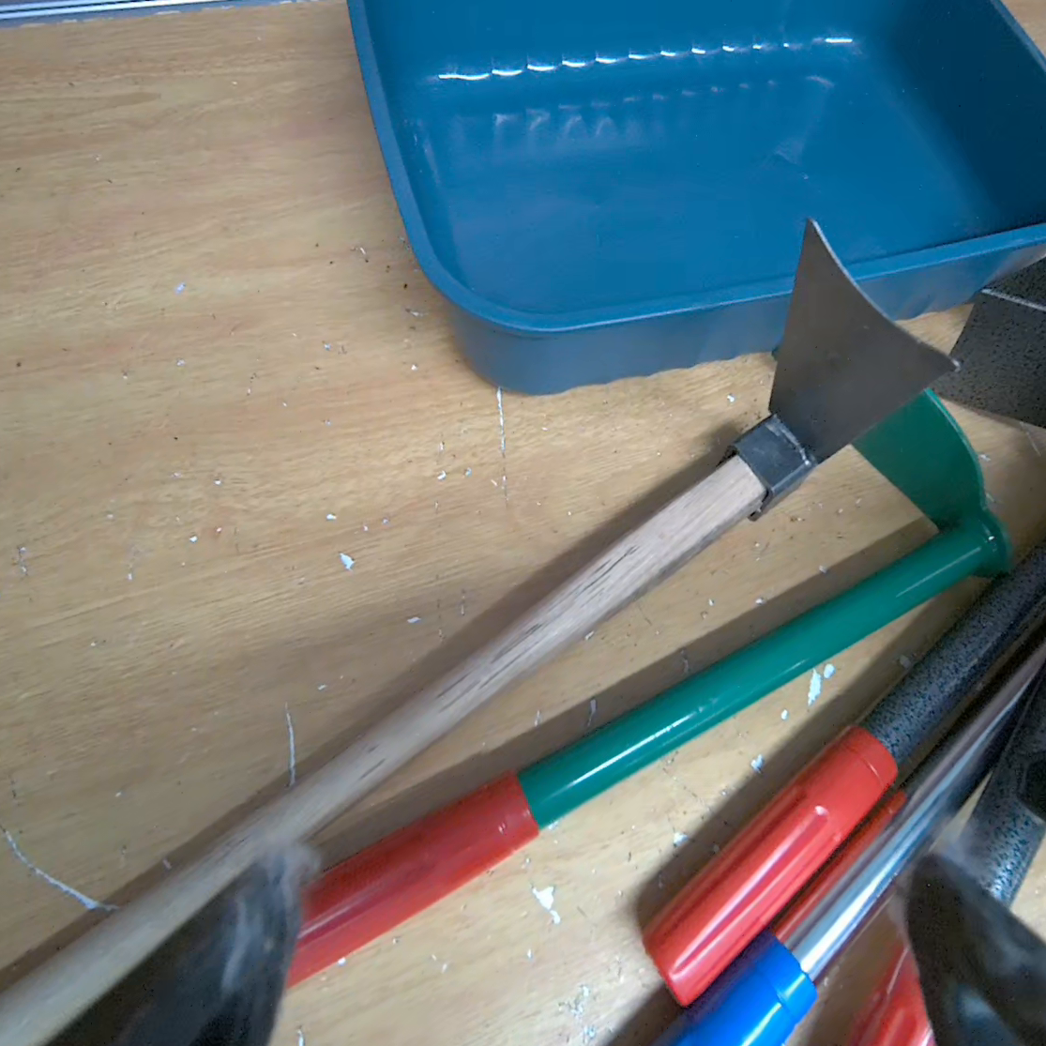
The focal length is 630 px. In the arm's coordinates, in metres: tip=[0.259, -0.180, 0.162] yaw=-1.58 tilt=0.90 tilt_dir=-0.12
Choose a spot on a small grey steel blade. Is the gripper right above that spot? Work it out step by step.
Small grey steel blade: pixel (852, 359)
Where the gripper would land: (521, 853)
Offset right in the picture ≈ 0.104 m
Offset up in the picture ≈ 0.146 m
Picture right, in the arm's axes = (cos(yaw), sin(yaw)) = (cos(-1.58), sin(-1.58)) = (-0.009, -1.000)
Picture up, in the arm's axes = (-sin(yaw), cos(yaw)) = (1.000, -0.009)
Move = offset right × picture right + offset up × picture up = 0.104 × (-0.009, -1.000) + 0.146 × (1.000, -0.009) = (0.145, -0.105) m
Goal = tip + move = (0.259, -0.180) + (0.145, -0.105) = (0.404, -0.285) m
Distance to move = √(0.145² + (-0.105)²) = 0.179 m
Lined up (within 0.02 m)? 0.179 ≥ 0.02, so no
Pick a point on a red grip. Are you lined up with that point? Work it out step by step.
Red grip: pixel (454, 868)
Where the gripper would land: (521, 853)
Offset right in the picture ≈ -0.024 m
Offset up in the picture ≈ -0.004 m
Picture right, in the arm's axes = (cos(yaw), sin(yaw)) = (cos(-1.58), sin(-1.58)) = (-0.009, -1.000)
Picture up, in the arm's axes = (-sin(yaw), cos(yaw)) = (1.000, -0.009)
Move = offset right × picture right + offset up × picture up = -0.024 × (-0.009, -1.000) + (-0.004) × (1.000, -0.009) = (-0.004, 0.024) m
Goal = tip + move = (0.259, -0.180) + (-0.004, 0.024) = (0.255, -0.156) m
Distance to move = √((-0.004)² + 0.024²) = 0.024 m
Lined up (within 0.02 m)? 0.024 ≥ 0.02, so no
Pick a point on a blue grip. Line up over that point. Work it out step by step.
Blue grip: pixel (728, 1014)
Where the gripper would land: (521, 853)
Offset right in the picture ≈ 0.068 m
Offset up in the picture ≈ -0.045 m
Picture right, in the arm's axes = (cos(yaw), sin(yaw)) = (cos(-1.58), sin(-1.58)) = (-0.009, -1.000)
Picture up, in the arm's axes = (-sin(yaw), cos(yaw)) = (1.000, -0.009)
Move = offset right × picture right + offset up × picture up = 0.068 × (-0.009, -1.000) + (-0.045) × (1.000, -0.009) = (-0.046, -0.068) m
Goal = tip + move = (0.259, -0.180) + (-0.046, -0.068) = (0.213, -0.248) m
Distance to move = √((-0.046)² + (-0.068)²) = 0.082 m
Lined up already (within 0.02 m)? 0.082 ≥ 0.02, so no
